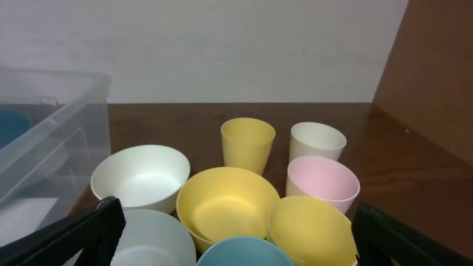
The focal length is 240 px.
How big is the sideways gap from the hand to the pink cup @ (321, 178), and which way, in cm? Right 11.0 cm
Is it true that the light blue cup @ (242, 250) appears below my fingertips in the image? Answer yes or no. Yes
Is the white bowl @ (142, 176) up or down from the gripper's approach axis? Down
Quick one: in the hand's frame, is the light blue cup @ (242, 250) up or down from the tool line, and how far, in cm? Down 9.7 cm
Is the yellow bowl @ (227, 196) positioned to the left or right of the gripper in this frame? Left
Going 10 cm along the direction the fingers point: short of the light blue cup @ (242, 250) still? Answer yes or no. No
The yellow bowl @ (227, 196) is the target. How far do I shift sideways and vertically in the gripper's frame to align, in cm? Left 1.1 cm, then down 15.0 cm
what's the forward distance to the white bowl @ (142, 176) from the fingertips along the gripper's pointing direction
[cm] 22.4 cm
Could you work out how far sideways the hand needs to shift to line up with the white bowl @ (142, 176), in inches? Left 5.5 in
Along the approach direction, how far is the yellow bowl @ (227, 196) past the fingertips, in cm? 19.5 cm
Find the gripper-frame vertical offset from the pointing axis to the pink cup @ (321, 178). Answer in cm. Down 11.0 cm
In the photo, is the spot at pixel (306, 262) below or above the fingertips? Below
